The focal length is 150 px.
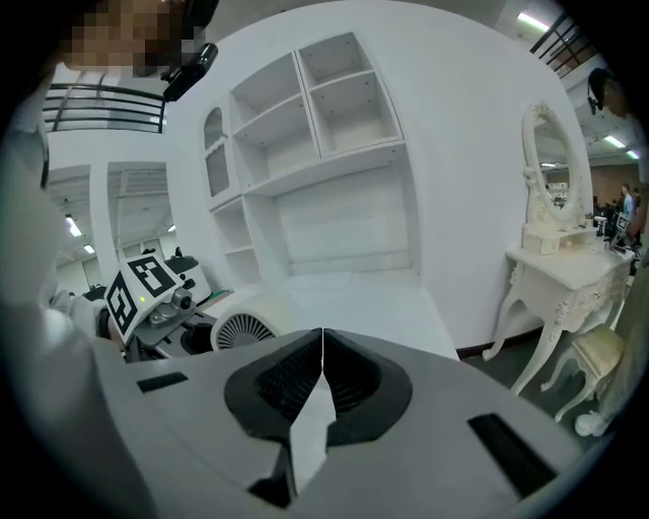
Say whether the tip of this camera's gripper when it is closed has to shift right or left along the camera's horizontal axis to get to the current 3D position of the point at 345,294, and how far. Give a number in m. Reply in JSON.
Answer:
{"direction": "right", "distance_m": 0.097}

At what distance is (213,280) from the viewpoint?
137.9 cm

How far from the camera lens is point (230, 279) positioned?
82.8cm

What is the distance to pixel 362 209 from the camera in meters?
0.725

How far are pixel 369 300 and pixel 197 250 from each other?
1.747 metres

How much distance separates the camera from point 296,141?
0.721m

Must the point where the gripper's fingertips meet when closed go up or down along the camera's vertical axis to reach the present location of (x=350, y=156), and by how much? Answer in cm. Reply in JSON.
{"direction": "up", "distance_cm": 40.2}

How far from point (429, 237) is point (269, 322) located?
57.7cm

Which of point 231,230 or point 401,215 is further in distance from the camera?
point 231,230

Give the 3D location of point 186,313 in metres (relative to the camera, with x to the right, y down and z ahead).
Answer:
(-0.180, 0.075, 0.155)

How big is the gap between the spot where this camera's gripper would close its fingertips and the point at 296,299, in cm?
55.8

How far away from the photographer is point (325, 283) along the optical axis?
29.12 inches

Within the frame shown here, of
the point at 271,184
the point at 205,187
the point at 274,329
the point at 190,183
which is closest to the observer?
the point at 274,329

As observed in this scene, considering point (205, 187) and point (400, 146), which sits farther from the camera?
point (205, 187)

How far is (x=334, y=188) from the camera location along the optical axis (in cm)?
74.2

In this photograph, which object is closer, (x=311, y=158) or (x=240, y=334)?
(x=240, y=334)

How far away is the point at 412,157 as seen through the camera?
15.66 inches

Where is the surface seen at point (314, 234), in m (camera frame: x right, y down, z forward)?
(-0.044, -0.127, 0.847)

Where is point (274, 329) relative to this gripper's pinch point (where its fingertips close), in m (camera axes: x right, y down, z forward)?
(-0.033, 0.007, 0.010)

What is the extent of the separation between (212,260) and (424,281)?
1638 millimetres

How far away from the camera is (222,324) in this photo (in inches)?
4.46

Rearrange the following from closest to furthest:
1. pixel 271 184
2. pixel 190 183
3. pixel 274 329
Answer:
pixel 274 329
pixel 271 184
pixel 190 183

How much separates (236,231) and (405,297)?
0.973 m

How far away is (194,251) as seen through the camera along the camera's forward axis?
1.399m

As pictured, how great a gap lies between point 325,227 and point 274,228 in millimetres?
292

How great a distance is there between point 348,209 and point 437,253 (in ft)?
1.496

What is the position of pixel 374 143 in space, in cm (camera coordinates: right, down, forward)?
(17.0, -37.3, 41.9)
